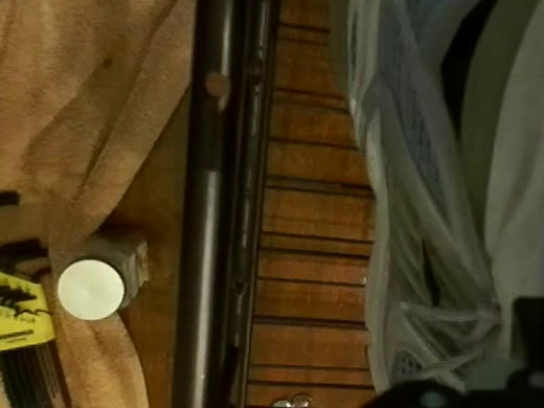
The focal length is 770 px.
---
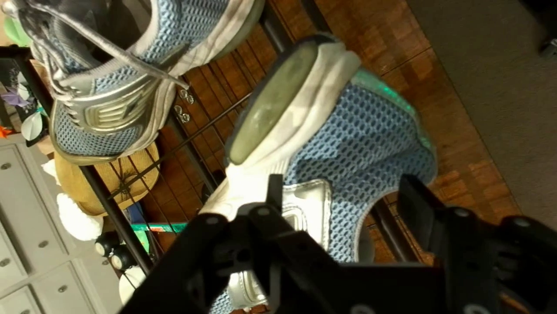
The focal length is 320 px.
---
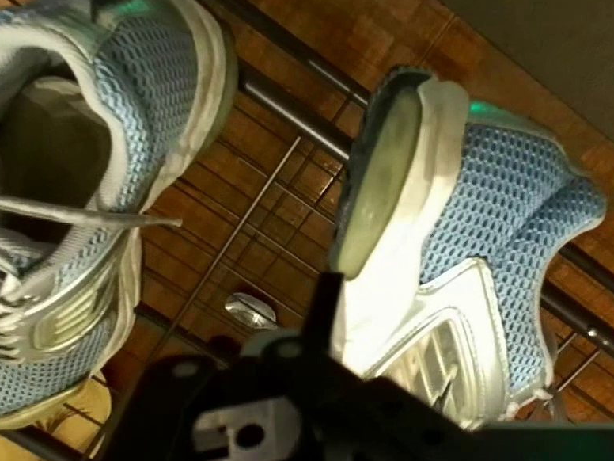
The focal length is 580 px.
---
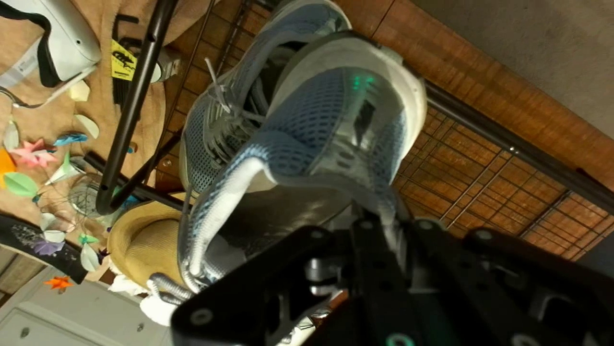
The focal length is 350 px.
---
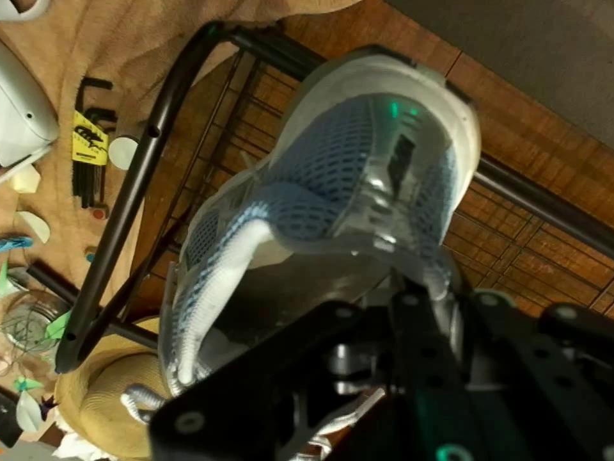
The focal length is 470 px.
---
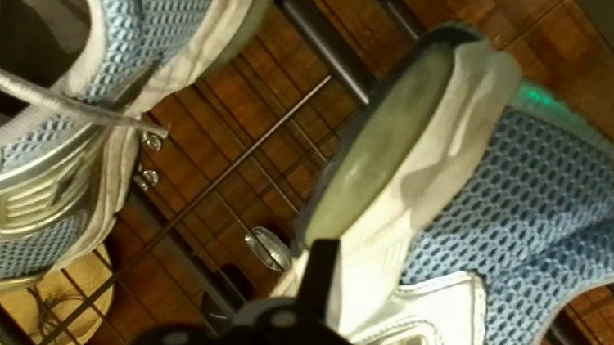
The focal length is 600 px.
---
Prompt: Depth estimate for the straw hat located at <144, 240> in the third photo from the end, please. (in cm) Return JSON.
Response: {"estimate_cm": 79.4}

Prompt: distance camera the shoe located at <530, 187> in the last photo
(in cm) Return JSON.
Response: {"estimate_cm": 18.2}

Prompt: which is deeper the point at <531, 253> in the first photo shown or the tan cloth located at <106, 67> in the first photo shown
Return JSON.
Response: {"estimate": "tan cloth located at <106, 67> in the first photo shown"}

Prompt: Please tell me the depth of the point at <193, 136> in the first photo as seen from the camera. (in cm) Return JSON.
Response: {"estimate_cm": 22.1}

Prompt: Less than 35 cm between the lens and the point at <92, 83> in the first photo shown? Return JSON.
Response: {"estimate": false}

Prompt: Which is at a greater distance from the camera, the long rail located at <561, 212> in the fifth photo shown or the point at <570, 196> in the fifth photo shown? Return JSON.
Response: {"estimate": "point at <570, 196> in the fifth photo shown"}

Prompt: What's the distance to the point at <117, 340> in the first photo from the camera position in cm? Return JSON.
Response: {"estimate_cm": 64.7}

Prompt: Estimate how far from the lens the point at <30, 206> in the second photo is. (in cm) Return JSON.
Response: {"estimate_cm": 168.0}

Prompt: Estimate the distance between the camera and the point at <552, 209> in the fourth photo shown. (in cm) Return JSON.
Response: {"estimate_cm": 82.6}

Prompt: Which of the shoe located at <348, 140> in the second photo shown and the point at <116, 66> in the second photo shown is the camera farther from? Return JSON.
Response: {"estimate": "point at <116, 66> in the second photo shown"}

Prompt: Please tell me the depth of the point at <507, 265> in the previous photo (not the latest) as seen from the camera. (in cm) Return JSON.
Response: {"estimate_cm": 75.4}

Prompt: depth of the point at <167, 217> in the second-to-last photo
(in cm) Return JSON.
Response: {"estimate_cm": 72.5}

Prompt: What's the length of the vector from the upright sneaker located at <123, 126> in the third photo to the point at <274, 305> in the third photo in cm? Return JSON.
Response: {"estimate_cm": 49.1}

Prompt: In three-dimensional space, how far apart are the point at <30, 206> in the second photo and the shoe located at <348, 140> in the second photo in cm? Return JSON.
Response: {"estimate_cm": 204.8}

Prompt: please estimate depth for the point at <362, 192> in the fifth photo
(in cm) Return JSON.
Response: {"estimate_cm": 13.7}

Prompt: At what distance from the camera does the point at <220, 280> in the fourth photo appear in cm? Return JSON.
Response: {"estimate_cm": 9.7}

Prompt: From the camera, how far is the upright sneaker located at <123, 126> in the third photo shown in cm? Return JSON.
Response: {"estimate_cm": 22.2}

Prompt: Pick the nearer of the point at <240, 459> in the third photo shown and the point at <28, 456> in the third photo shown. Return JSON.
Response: {"estimate": "point at <240, 459> in the third photo shown"}

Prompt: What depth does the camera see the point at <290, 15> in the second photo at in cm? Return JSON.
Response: {"estimate_cm": 54.5}

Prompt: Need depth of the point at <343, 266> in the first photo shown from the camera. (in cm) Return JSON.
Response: {"estimate_cm": 63.3}

